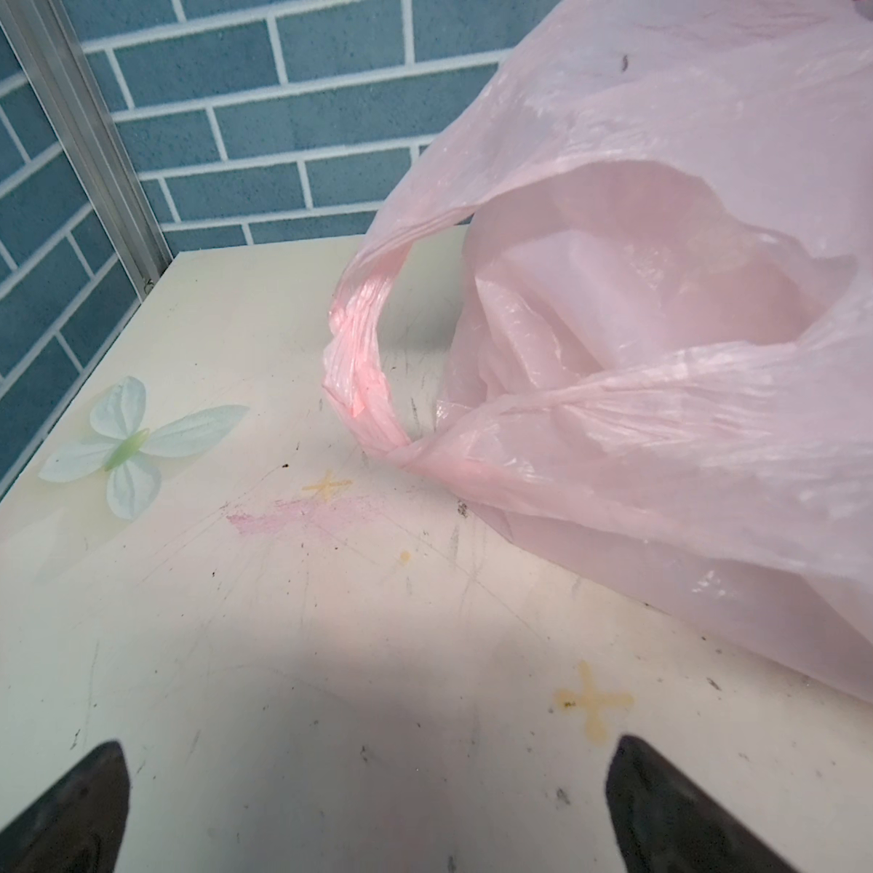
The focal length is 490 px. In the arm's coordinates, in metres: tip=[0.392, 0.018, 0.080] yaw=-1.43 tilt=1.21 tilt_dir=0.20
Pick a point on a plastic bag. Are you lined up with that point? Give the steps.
Plastic bag: at (759, 407)
Spot straight below the gripper: (396, 825)
Offset right in the picture ≈ 0.076 m
Offset up in the picture ≈ 0.040 m
Picture right, in the arm's axes = (cos(yaw), sin(yaw)) = (cos(-1.43), sin(-1.43)) = (0.140, -0.990)
Picture up, in the arm's axes = (-sin(yaw), cos(yaw)) = (0.990, 0.140)
Move = offset right × picture right + offset up × picture up = 0.076 × (0.140, -0.990) + 0.040 × (0.990, 0.140) = (0.050, -0.070) m
New position = tip + move = (0.392, 0.018) + (0.050, -0.070) = (0.442, -0.052) m
Length of the move = √(0.050² + (-0.070)²) = 0.086 m
Lined up (within 0.02 m)? 0.086 ≥ 0.02, so no
